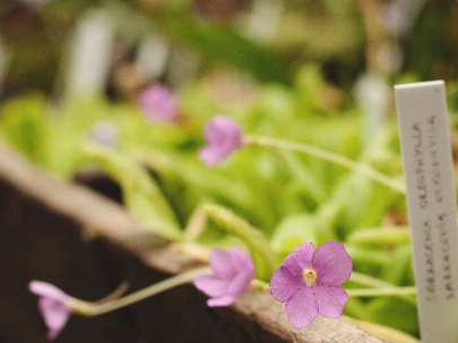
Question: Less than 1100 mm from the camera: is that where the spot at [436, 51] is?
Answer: Yep.

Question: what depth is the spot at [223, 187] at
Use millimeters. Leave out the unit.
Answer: 398

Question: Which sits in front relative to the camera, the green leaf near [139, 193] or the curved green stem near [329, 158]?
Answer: curved green stem

